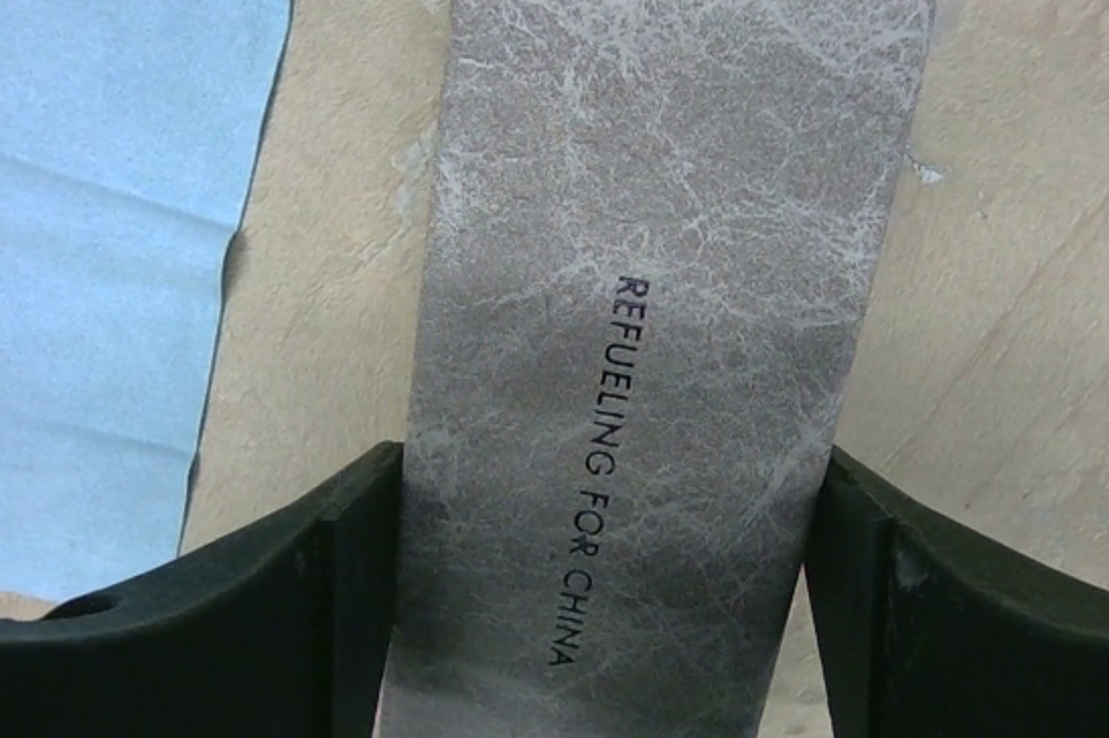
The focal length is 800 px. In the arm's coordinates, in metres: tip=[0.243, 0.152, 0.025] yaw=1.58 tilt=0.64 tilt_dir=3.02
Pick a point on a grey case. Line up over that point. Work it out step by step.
Grey case: at (682, 92)
Going straight down, the gripper lands at: (605, 459)
Gap right in the picture: about 0.009 m
Gap up in the picture: about 0.063 m
Picture right, in the arm's axes = (cos(yaw), sin(yaw)) = (cos(1.58), sin(1.58)) = (-0.009, 1.000)
Picture up, in the arm's axes = (-sin(yaw), cos(yaw)) = (-1.000, -0.009)
Move = gap right * picture right + gap up * picture up = 0.009 * (-0.009, 1.000) + 0.063 * (-1.000, -0.009) = (-0.063, 0.008) m
New position = tip + move = (0.243, 0.152) + (-0.063, 0.008) = (0.180, 0.160) m
Length of the move = sqrt((-0.063)^2 + 0.008^2) = 0.064 m
Lined up before the move (within 0.02 m)? 0.064 >= 0.02, so no
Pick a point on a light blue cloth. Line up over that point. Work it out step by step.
Light blue cloth: at (118, 11)
Going straight down, the gripper lands at: (605, 459)
Gap right in the picture: about -0.081 m
Gap up in the picture: about 0.079 m
Picture right, in the arm's axes = (cos(yaw), sin(yaw)) = (cos(1.58), sin(1.58)) = (-0.009, 1.000)
Picture up, in the arm's axes = (-sin(yaw), cos(yaw)) = (-1.000, -0.009)
Move = gap right * picture right + gap up * picture up = -0.081 * (-0.009, 1.000) + 0.079 * (-1.000, -0.009) = (-0.078, -0.082) m
New position = tip + move = (0.243, 0.152) + (-0.078, -0.082) = (0.165, 0.070) m
Length of the move = sqrt((-0.078)^2 + (-0.082)^2) = 0.113 m
Lined up before the move (within 0.02 m)? 0.113 >= 0.02, so no
